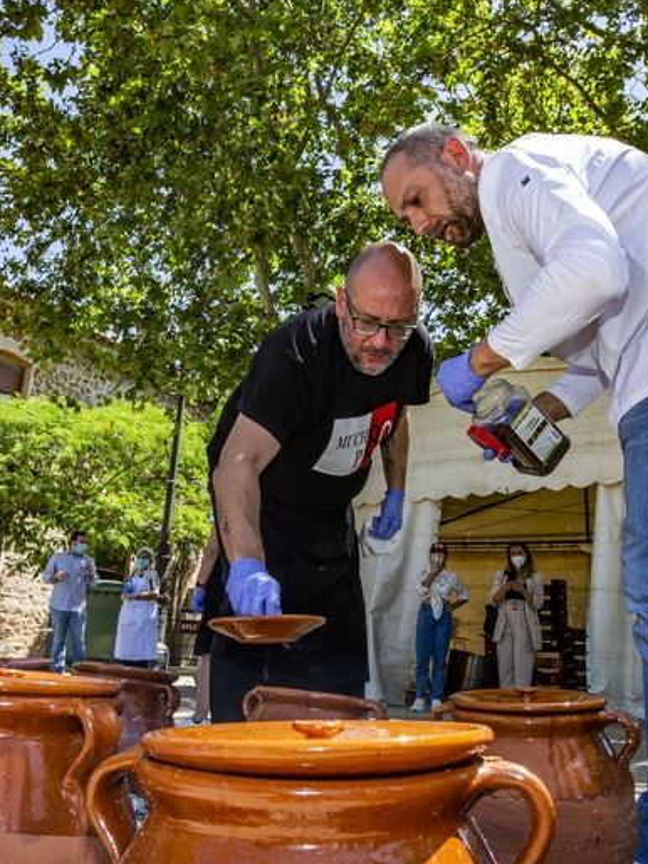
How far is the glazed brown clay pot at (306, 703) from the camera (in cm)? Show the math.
Edge pixels: (242, 706), (380, 704)
Physical span ≈ 35.4 cm
Span in pixels = √((380 − 242)² + (706 − 704)²) = 138 px
Focal length ≈ 800 px
Depth = focal length × physical span / span in pixels = 800 × 35.4 / 138 = 205.2 cm
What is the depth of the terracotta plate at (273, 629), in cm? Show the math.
Edge pixels: (208, 626), (325, 622)
Physical span ≈ 26.4 cm
Span in pixels = √((325 − 208)² + (626 − 622)²) = 117 px
Depth = focal length × physical span / span in pixels = 800 × 26.4 / 117 = 180.5 cm
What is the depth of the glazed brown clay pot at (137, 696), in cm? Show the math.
Edge pixels: (76, 674), (176, 675)
Physical span ≈ 29.6 cm
Span in pixels = √((176 − 76)² + (675 − 674)²) = 100 px
Depth = focal length × physical span / span in pixels = 800 × 29.6 / 100 = 236.8 cm
